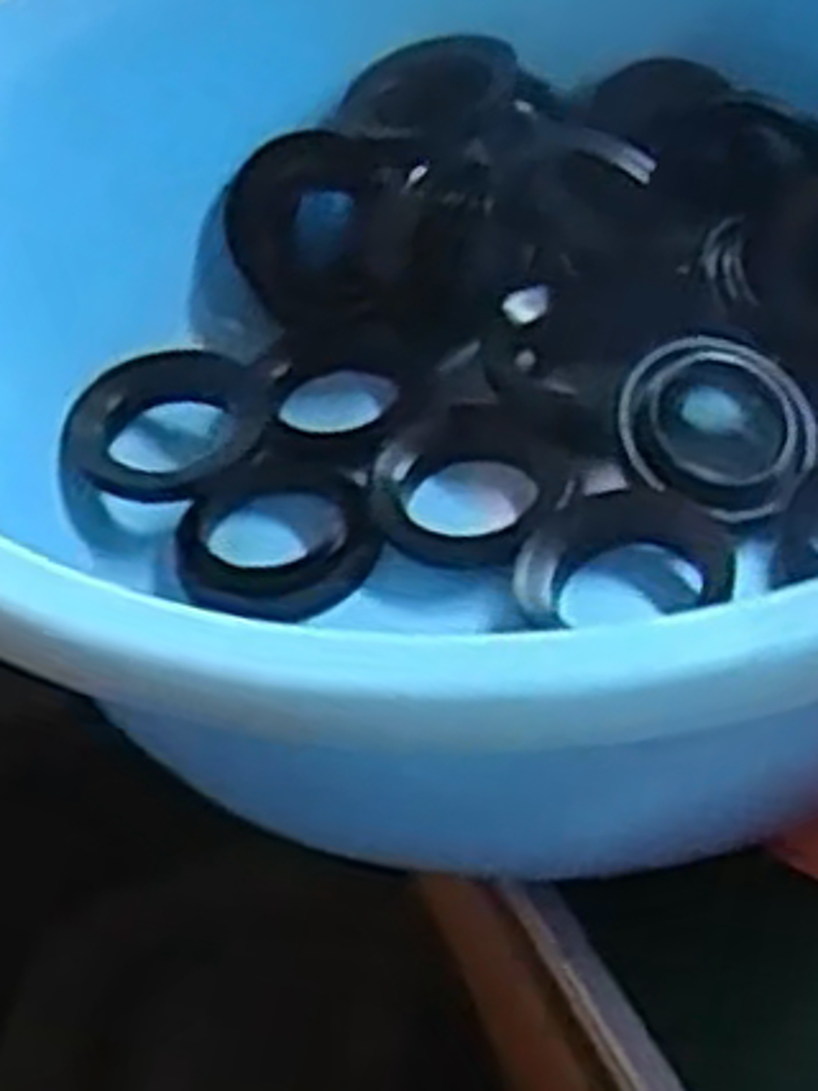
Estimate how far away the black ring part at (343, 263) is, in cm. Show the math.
Edges: (223, 212), (402, 212)
Physical size ≈ 6.0 cm
Size in pixels = 402 - 223 = 179 px
Focal length ≈ 1700 px
Distance from the camera = focal length * physical size / size in pixels = 1700 * 6.0 / 179 = 57.0 cm
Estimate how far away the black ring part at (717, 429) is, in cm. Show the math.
Edges: (615, 429), (817, 429)
Physical size ≈ 6.0 cm
Size in pixels = 817 - 615 = 202 px
Distance from the camera = focal length * physical size / size in pixels = 1700 * 6.0 / 202 = 50.5 cm
